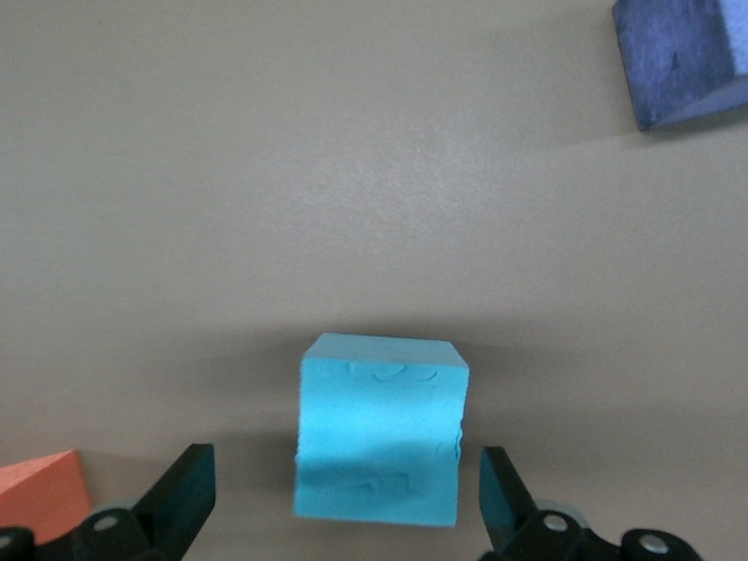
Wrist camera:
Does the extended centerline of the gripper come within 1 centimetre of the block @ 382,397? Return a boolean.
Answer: false
